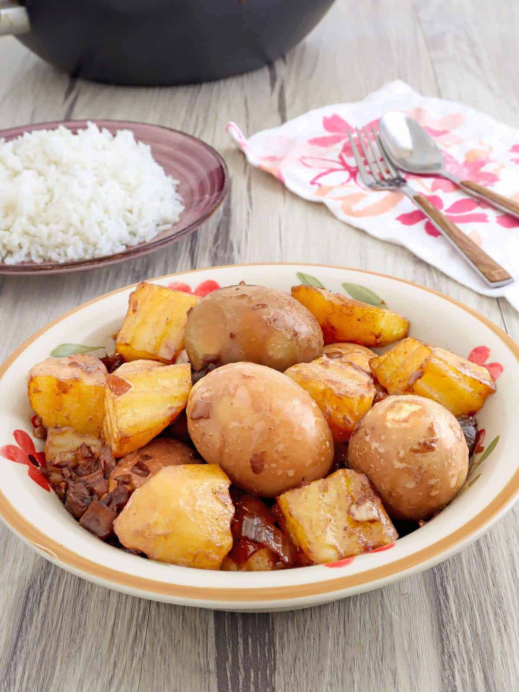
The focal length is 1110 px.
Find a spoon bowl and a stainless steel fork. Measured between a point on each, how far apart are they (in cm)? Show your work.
Spoon bowl: at (410, 144), depth: about 71.8 cm
Stainless steel fork: at (441, 222), depth: about 63.7 cm
Offset across the image: about 6.0 cm
Depth offset = 71.8 - 63.7 = 8.1 cm
Distance = sqrt(offset across the image^2 + depth offset^2) = sqrt(6.0^2 + 8.1^2) = 10.1 cm
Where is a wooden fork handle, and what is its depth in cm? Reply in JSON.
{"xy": [464, 244], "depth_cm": 61.8}
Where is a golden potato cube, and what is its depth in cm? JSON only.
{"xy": [433, 376], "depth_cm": 45.2}
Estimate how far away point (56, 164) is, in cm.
65.4
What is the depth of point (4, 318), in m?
0.592
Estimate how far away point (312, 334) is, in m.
0.467
